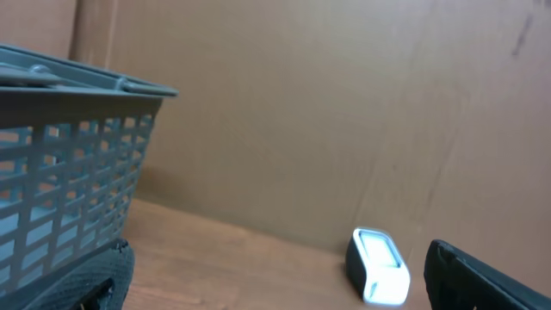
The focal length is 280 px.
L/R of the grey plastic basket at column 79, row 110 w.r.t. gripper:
Left
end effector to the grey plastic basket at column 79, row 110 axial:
14.7 centimeters
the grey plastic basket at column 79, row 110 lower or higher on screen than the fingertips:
Higher
